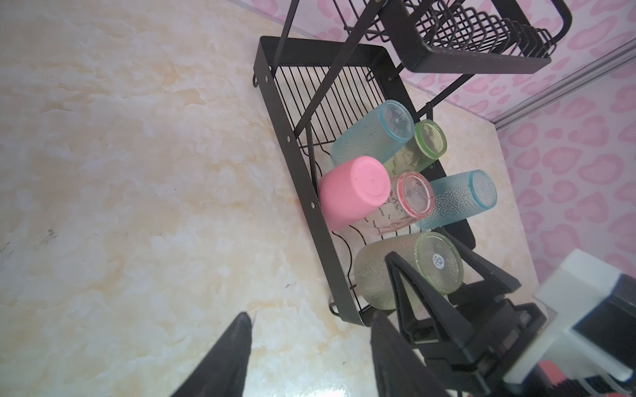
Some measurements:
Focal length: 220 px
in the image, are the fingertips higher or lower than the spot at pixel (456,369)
higher

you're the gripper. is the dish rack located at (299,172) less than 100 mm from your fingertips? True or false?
false

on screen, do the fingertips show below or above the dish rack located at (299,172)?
below

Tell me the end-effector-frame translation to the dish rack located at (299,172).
left by 15 mm / down by 22 mm / forward by 231 mm

